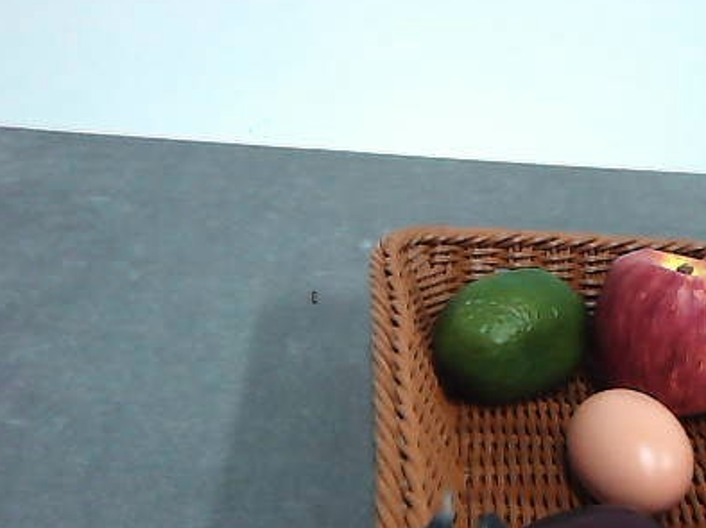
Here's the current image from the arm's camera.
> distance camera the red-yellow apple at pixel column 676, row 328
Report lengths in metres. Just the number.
0.341
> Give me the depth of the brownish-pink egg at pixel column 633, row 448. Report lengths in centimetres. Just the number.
29.5
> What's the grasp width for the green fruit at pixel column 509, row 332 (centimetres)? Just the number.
7.1
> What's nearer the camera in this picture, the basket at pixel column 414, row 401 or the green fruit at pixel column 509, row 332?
basket
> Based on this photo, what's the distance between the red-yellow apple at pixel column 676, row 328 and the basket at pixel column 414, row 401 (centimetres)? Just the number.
12.2
